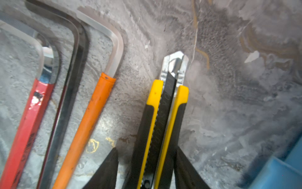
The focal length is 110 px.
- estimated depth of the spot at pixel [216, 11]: 8.2cm
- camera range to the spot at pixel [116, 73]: 8.8cm
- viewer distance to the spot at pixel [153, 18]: 8.2cm
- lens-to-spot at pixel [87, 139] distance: 8.9cm
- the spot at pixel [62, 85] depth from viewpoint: 8.9cm
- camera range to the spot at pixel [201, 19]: 8.3cm
